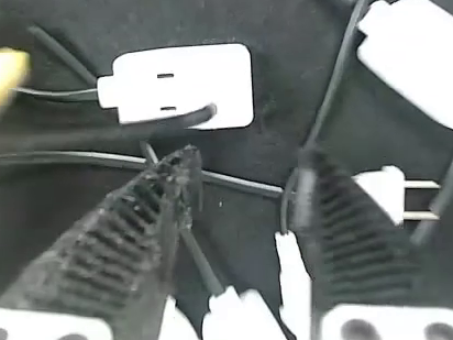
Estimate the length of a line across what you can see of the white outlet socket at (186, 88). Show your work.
Physical size ≈ 5.7 cm
Opposite edges: (96, 94), (252, 84)
Apparent size = √((252 - 96)² + (94 - 84)²) = 156 px
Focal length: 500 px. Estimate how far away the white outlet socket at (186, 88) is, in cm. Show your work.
Depth = focal length × physical size / apparent size = 500 × 5.7 / 156 = 18.3 cm
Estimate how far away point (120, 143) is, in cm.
20.5
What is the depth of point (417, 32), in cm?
18.3
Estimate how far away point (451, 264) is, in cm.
21.5
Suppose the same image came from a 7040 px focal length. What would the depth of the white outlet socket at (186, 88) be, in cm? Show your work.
Depth = focal length × physical size / apparent size = 7040 × 5.7 / 156 = 257.2 cm
